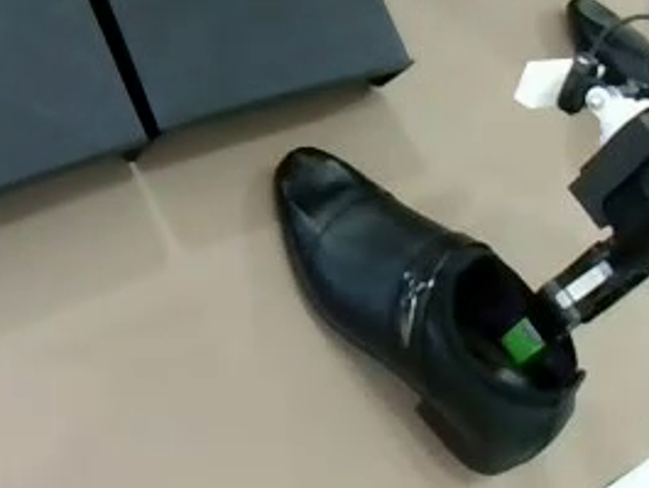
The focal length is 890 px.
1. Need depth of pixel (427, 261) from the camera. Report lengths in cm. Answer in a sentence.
Pixel (427, 261) has a depth from the camera of 54.1 centimetres.
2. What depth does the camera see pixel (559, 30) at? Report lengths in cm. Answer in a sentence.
The distance between the lens and pixel (559, 30) is 84.3 centimetres.
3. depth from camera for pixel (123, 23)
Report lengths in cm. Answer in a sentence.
Pixel (123, 23) lies at roughly 57.4 centimetres from the camera.
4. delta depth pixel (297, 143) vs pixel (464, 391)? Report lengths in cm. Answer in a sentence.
Taking pixel (464, 391) as the reference, pixel (297, 143) is farther away by 15.1 centimetres.
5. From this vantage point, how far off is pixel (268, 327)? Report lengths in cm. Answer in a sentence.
The depth of pixel (268, 327) is 59.7 centimetres.
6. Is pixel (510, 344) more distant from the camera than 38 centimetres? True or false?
True
